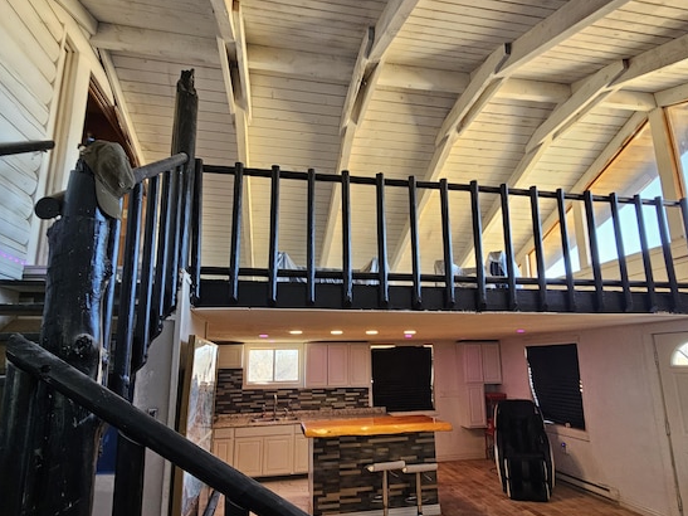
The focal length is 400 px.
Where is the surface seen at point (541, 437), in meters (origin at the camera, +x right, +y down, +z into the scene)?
(2.28, 2.07, 4.46)

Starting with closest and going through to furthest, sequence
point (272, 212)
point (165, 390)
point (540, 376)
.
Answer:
point (165, 390), point (272, 212), point (540, 376)

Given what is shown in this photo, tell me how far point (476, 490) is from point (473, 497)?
29 cm

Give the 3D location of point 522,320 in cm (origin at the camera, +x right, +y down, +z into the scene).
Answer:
(159, 56, 349)

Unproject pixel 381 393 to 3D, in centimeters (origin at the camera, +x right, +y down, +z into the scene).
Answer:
(62, 221, 643)

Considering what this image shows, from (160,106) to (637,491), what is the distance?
6.80 metres

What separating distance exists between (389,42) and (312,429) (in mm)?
3785

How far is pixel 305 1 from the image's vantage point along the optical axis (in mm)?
3744

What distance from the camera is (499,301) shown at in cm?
295

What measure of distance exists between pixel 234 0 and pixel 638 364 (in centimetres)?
530

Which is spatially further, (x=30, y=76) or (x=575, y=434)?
(x=575, y=434)

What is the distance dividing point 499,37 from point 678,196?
97.0 inches

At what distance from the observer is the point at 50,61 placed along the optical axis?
3.35 m

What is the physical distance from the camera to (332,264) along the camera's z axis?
7.05 metres

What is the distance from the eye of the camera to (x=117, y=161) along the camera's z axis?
3.45 feet

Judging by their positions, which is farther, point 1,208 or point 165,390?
point 1,208

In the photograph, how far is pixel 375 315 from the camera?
3.02 meters

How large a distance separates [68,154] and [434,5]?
11.2ft

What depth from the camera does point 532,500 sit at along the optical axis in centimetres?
431

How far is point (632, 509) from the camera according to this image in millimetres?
3946

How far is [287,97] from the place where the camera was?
15.9 feet

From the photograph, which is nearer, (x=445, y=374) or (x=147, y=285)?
(x=147, y=285)

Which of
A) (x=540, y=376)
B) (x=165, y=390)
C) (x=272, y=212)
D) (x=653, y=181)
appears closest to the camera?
(x=165, y=390)
